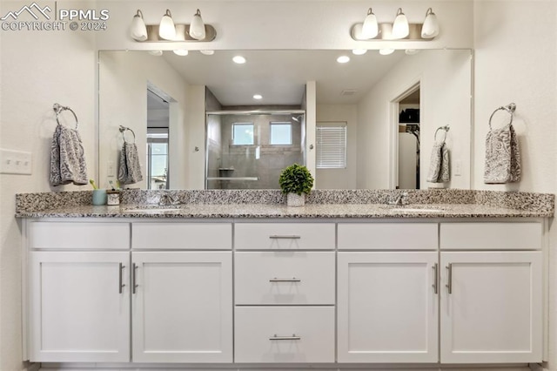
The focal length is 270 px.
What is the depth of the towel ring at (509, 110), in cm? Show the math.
Edges: (515, 103), (490, 129)
Real size ≈ 20.9 cm
Size in the image = sqrt((515 - 490)^2 + (129 - 103)^2) = 36 px
Distance from the camera = focal length * real size / size in the image = 270 * 20.9 / 36 = 156.8 cm
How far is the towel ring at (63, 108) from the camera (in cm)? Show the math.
Edges: (54, 103), (77, 130)
Real size ≈ 20.3 cm
Size in the image = sqrt((77 - 54)^2 + (130 - 103)^2) = 35 px
Distance from the camera = focal length * real size / size in the image = 270 * 20.3 / 35 = 156.6 cm
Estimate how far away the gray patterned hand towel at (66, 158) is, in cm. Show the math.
Edges: (61, 124), (63, 185)
Real size ≈ 33.9 cm
Size in the image = sqrt((63 - 61)^2 + (185 - 124)^2) = 61 px
Distance from the camera = focal length * real size / size in the image = 270 * 33.9 / 61 = 150.0 cm
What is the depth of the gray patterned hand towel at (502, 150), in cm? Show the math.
Edges: (507, 124), (507, 183)
Real size ≈ 32.7 cm
Size in the image = 183 - 124 = 59 px
Distance from the camera = focal length * real size / size in the image = 270 * 32.7 / 59 = 149.6 cm
